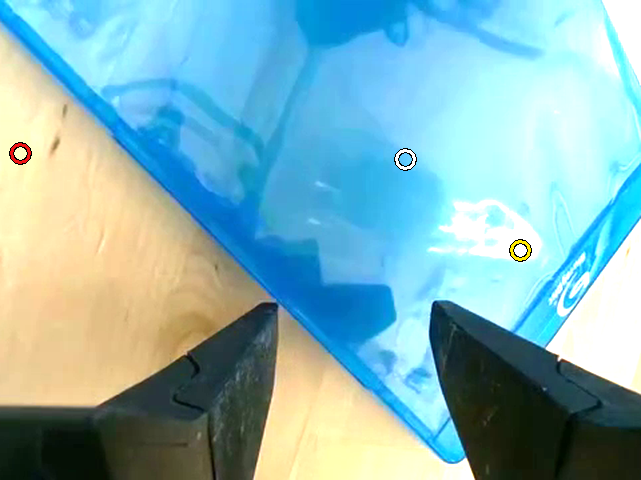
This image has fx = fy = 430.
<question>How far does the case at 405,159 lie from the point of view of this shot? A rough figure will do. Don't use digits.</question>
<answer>one hundred twenty-eight millimetres</answer>
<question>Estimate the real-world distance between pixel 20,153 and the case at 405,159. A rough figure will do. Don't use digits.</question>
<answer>ninety-seven millimetres</answer>
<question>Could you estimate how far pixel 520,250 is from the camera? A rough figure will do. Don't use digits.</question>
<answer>one hundred fifty-one millimetres</answer>
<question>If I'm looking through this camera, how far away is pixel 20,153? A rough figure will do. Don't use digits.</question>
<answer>eighty-eight millimetres</answer>
